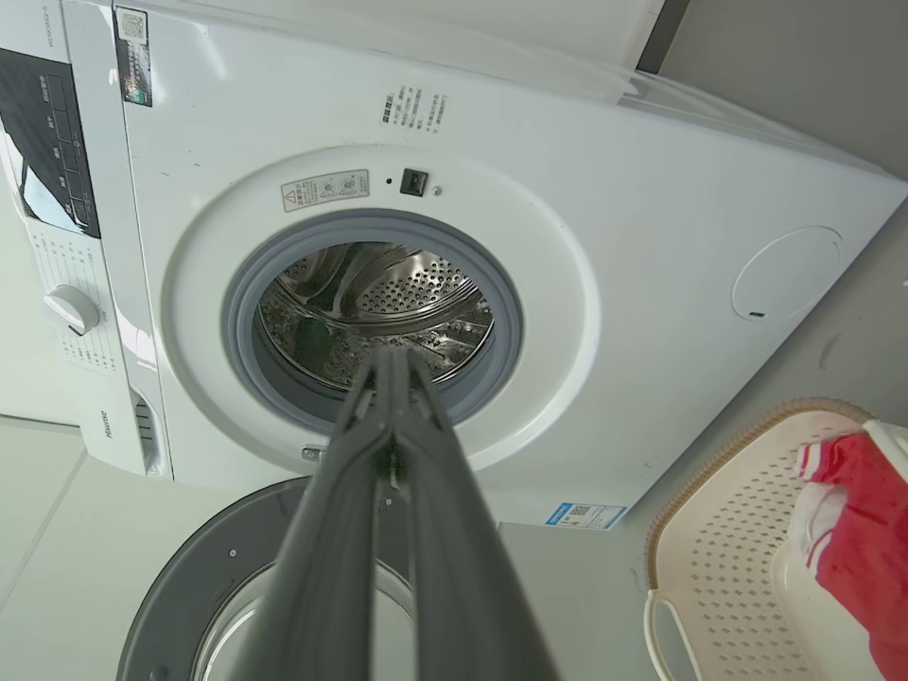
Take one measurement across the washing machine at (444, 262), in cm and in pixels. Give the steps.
Physical size ≈ 81.2 cm
Edge pixels: (21, 217), (815, 302)
Size in the image = sqrt((815 - 21)^2 + (302 - 217)^2) = 799 px
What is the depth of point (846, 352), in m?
0.478
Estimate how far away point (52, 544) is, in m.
1.160
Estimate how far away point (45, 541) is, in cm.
116.1
